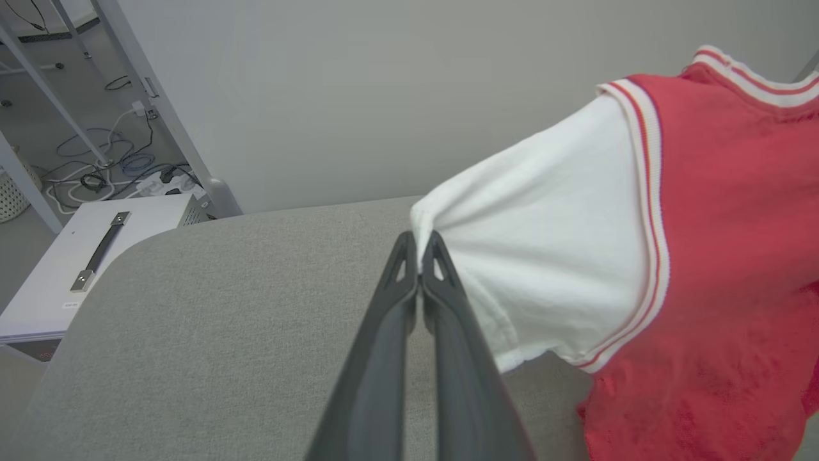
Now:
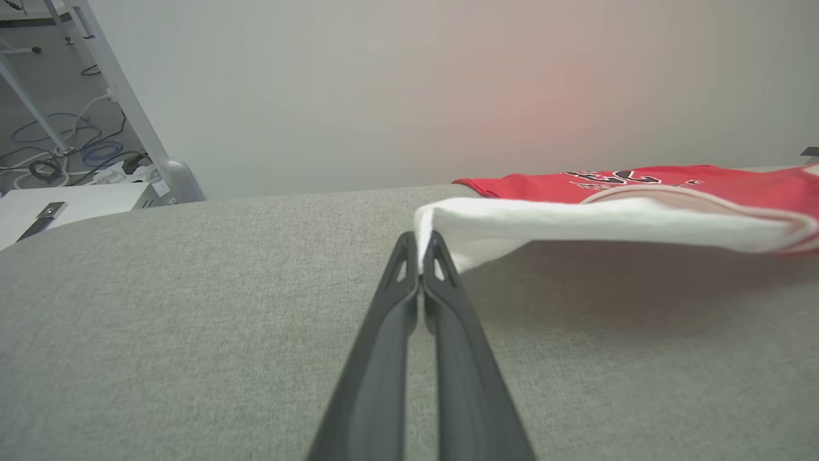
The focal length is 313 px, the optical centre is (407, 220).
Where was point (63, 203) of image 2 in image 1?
[128, 213]
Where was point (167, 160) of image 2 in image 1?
[210, 178]
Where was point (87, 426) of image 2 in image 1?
[222, 333]
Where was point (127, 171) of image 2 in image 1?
[164, 181]
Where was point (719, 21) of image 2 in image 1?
[621, 60]
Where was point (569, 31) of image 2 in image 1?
[502, 77]
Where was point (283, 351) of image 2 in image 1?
[313, 296]
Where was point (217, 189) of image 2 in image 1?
[247, 198]
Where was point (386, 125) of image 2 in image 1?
[373, 147]
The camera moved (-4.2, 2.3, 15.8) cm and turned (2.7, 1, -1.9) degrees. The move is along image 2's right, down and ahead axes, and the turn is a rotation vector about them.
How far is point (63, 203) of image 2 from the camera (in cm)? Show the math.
Match in image 1: (128, 213)
Lens distortion: too large to triangulate
Depth by eye ≈ 50.7 cm
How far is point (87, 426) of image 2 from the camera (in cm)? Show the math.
Match in image 1: (222, 333)
Lens distortion: too large to triangulate
Depth by eye ≈ 13.2 cm
